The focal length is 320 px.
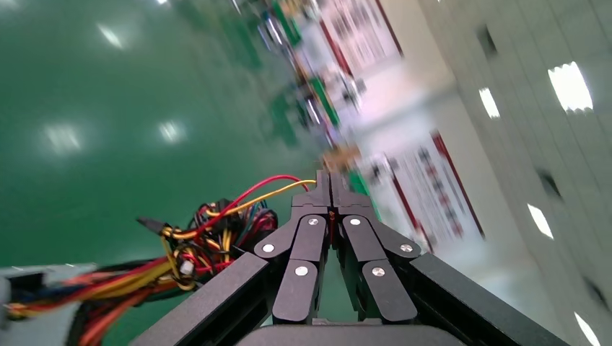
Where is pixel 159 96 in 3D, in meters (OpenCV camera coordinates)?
(-1.254, -0.677, 2.634)

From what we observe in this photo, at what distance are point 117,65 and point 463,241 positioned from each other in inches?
280.73

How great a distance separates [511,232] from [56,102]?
7713 millimetres

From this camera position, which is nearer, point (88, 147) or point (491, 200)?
point (88, 147)

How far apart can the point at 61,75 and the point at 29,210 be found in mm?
897

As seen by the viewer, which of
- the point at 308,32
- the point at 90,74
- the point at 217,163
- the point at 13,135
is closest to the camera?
the point at 13,135

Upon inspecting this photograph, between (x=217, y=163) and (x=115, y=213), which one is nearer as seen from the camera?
(x=115, y=213)

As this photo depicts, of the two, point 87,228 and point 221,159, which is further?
point 221,159

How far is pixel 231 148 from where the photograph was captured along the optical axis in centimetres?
348.1

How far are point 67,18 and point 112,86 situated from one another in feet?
1.566

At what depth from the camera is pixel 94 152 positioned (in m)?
1.820

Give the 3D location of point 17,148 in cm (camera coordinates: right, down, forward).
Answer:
(-134.6, -13.2, 144.5)

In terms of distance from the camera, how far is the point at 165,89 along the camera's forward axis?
9.043 feet

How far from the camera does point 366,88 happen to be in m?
6.374

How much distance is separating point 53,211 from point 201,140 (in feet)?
5.251

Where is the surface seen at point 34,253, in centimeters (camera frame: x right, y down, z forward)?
(-116.3, 32.6, 132.3)

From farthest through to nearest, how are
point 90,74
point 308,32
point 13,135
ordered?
point 308,32
point 90,74
point 13,135

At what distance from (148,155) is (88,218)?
0.718m

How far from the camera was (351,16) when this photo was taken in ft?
19.555

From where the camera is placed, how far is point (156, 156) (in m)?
2.315

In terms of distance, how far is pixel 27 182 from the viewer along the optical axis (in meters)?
1.423

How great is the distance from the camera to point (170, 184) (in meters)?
2.317

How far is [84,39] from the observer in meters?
2.111
